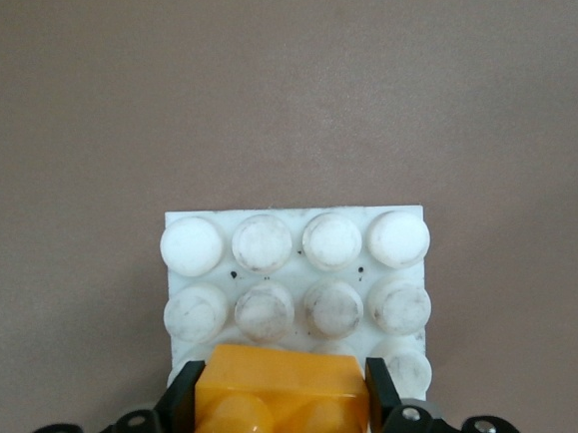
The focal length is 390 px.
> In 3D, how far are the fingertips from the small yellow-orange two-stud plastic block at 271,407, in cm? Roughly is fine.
The gap is 3cm.
